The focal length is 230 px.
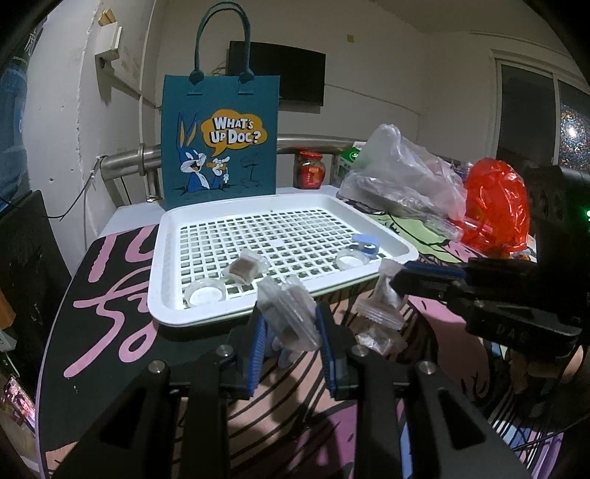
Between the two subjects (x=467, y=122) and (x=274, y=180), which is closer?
(x=274, y=180)

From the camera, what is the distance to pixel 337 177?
0.643 meters

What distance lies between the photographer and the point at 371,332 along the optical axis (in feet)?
0.556

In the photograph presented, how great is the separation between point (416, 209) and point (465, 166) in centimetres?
41.5

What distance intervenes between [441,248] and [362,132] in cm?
183.0

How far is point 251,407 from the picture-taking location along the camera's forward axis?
12.9 centimetres

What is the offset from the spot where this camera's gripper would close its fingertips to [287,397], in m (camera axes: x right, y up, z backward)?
(-0.003, -0.073, -0.009)

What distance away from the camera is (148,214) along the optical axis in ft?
1.306

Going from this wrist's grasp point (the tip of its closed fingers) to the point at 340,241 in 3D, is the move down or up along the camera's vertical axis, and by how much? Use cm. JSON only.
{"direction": "up", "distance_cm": 4.7}

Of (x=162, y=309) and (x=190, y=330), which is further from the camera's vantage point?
(x=190, y=330)

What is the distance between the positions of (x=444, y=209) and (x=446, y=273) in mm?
361

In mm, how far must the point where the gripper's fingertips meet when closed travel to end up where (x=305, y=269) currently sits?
129

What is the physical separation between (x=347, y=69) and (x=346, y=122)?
0.500 m

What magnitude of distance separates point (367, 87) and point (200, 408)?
2.229 metres

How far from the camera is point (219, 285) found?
223mm

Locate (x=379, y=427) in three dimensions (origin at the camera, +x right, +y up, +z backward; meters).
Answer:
(0.022, -0.045, -0.041)

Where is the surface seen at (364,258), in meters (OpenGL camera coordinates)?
(0.089, -0.012, -0.270)

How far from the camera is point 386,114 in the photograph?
5.789ft

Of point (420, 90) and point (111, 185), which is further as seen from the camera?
point (420, 90)

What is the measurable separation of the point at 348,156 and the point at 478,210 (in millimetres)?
370

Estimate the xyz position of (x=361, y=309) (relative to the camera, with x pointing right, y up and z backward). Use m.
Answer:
(0.054, -0.047, -0.166)

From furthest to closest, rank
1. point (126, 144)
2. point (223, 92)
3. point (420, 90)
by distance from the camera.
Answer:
point (420, 90) → point (126, 144) → point (223, 92)

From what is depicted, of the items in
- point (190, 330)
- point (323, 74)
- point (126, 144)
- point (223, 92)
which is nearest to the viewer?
point (190, 330)

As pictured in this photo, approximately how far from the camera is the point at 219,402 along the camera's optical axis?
52 mm

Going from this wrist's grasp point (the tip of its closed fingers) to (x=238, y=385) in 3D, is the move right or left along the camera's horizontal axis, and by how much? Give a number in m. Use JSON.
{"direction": "left", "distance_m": 0.018}

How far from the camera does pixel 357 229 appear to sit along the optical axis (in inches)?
14.20

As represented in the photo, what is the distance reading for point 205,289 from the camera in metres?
0.216
